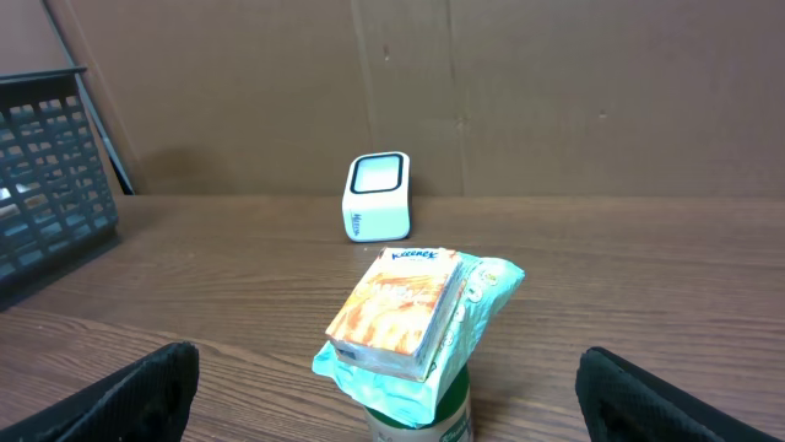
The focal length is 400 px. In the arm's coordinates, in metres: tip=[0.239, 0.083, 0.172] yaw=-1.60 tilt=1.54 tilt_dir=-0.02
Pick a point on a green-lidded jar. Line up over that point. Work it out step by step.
Green-lidded jar: pixel (445, 421)
Spot straight below the gripper: below the image
Gap right in the image ≈ 0.013 m
Gap up in the image ≈ 0.073 m
Image right, in the arm's axes = (cos(yaw), sin(yaw)) = (cos(-1.60), sin(-1.60)) = (-0.029, -1.000)
Image up, in the arm's axes = (-sin(yaw), cos(yaw)) = (1.000, -0.029)
Move = gap right × image right + gap up × image up = 0.013 × (-0.029, -1.000) + 0.073 × (1.000, -0.029) = (0.073, -0.015) m
Goal = tip + move = (0.239, 0.083) + (0.073, -0.015) = (0.312, 0.068) m
Distance to move = √(0.073² + (-0.015)²) = 0.075 m
Lined up before moving (within 0.02 m)? 0.075 ≥ 0.02, so no
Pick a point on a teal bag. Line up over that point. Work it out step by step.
Teal bag: pixel (405, 399)
Spot straight below the gripper: below the image
Gap right in the image ≈ -0.006 m
Gap up in the image ≈ 0.066 m
Image right, in the arm's axes = (cos(yaw), sin(yaw)) = (cos(-1.60), sin(-1.60)) = (-0.029, -1.000)
Image up, in the arm's axes = (-sin(yaw), cos(yaw)) = (1.000, -0.029)
Move = gap right × image right + gap up × image up = -0.006 × (-0.029, -1.000) + 0.066 × (1.000, -0.029) = (0.066, 0.004) m
Goal = tip + move = (0.239, 0.083) + (0.066, 0.004) = (0.305, 0.087) m
Distance to move = √(0.066² + 0.004²) = 0.066 m
Lined up before moving (within 0.02 m)? 0.066 ≥ 0.02, so no
